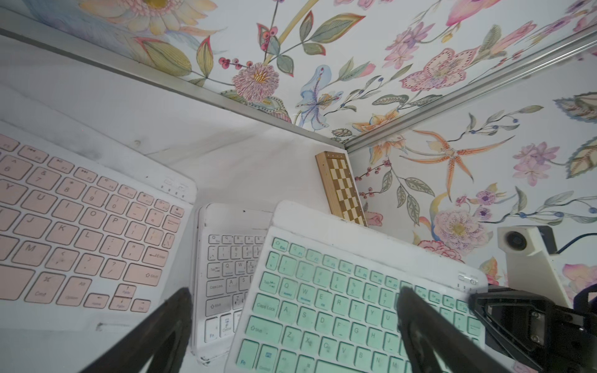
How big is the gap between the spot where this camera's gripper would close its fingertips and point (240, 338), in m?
0.08

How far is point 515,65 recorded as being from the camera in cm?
50.0

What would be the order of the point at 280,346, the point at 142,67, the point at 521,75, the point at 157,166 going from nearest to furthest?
1. the point at 280,346
2. the point at 157,166
3. the point at 142,67
4. the point at 521,75

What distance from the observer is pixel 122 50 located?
0.841 ft

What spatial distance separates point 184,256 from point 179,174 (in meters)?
0.09

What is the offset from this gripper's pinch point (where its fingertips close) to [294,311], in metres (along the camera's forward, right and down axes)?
(0.062, -0.001, 0.041)

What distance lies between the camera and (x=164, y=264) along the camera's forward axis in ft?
0.70

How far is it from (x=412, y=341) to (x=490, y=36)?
571 mm

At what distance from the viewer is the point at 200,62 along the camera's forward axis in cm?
30.4

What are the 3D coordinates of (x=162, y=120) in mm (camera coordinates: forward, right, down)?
(258, -166, -71)

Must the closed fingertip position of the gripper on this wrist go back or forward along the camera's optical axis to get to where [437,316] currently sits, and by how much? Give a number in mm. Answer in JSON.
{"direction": "back", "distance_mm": 21}

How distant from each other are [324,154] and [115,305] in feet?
1.43

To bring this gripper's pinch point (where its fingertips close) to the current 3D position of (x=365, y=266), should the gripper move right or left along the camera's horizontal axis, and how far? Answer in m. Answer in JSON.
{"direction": "right", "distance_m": 0.061}

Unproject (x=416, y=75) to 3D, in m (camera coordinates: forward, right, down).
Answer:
(0.482, 0.278, -0.231)

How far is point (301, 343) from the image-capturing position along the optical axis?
0.15 metres

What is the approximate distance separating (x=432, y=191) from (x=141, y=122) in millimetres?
706

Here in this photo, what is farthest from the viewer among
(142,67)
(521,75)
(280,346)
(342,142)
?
(342,142)

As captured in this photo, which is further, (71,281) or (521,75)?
(521,75)

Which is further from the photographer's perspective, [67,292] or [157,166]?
[157,166]

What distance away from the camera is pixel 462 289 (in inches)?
8.42

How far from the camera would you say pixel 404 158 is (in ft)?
2.21

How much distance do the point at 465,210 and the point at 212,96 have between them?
0.68 m

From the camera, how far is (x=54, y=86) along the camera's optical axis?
0.19 metres

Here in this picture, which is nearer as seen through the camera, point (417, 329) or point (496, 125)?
point (417, 329)

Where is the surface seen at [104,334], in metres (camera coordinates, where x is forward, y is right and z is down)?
(0.171, -0.157, 0.117)

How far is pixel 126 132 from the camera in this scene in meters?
0.23

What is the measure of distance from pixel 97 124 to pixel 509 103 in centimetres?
81.8
